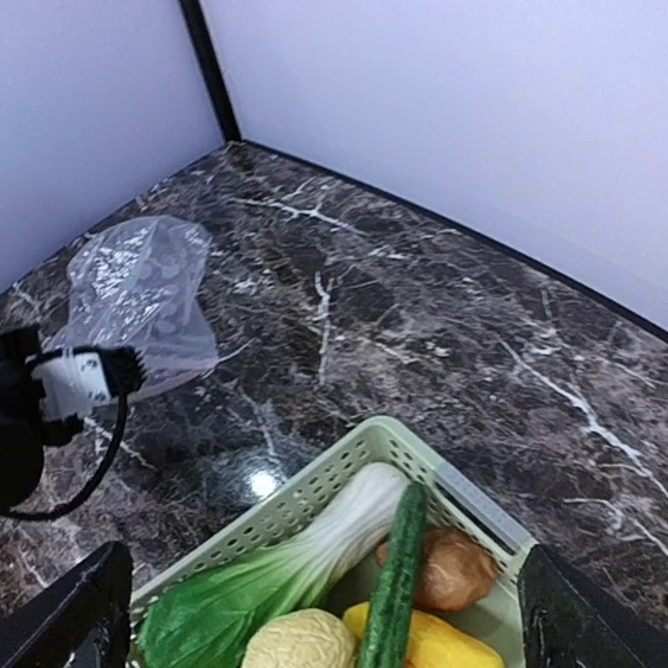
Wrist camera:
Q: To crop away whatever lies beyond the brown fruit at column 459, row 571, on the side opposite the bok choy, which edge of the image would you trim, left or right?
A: right
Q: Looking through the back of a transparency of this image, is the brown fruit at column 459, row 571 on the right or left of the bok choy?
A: left
